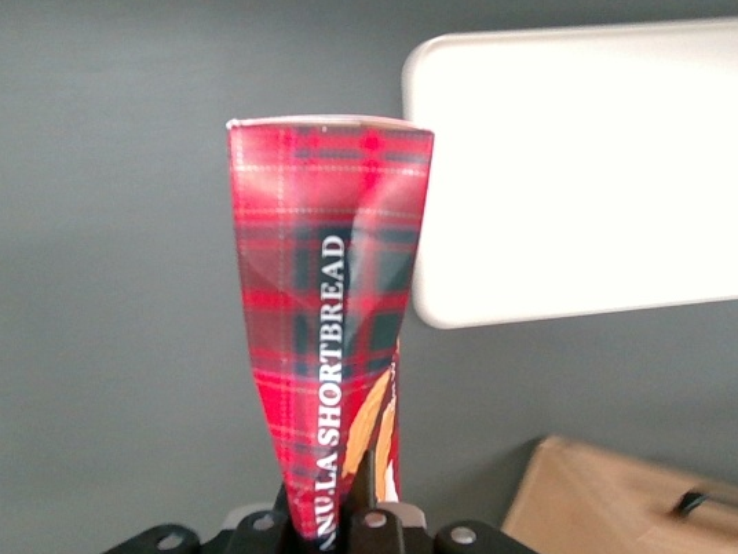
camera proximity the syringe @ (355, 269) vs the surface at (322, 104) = Can't see any syringe.
